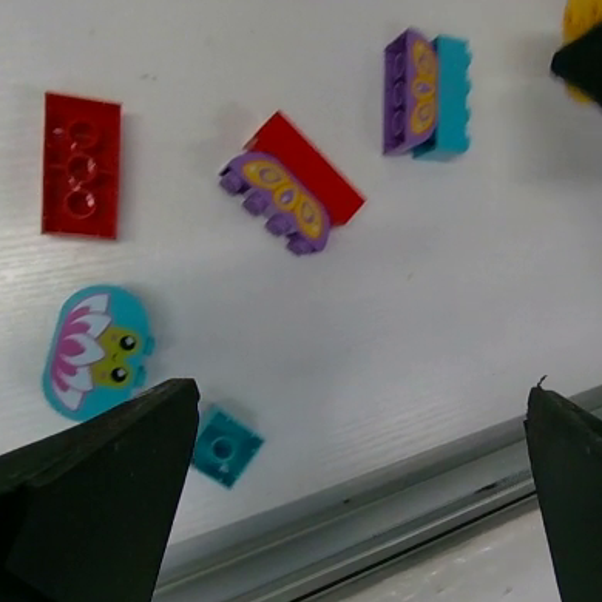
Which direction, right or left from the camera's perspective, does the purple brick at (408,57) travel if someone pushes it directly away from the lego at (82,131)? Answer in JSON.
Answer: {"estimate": "right"}
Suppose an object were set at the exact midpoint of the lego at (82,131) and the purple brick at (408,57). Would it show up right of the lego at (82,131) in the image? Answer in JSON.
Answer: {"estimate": "yes"}
